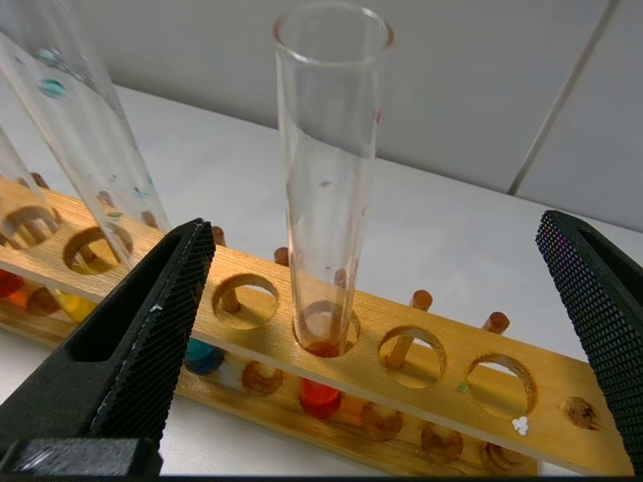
the spot at x=392, y=385 camera distance ... 14 cm
depth to the spot at x=389, y=219 ... 30 cm
the spot at x=128, y=424 distance from viewpoint ... 8 cm
the spot at x=518, y=361 or the spot at x=92, y=102 in front ... the spot at x=92, y=102
the spot at x=3, y=276 distance to camera ... 22 cm
range to the spot at x=467, y=422 ... 13 cm
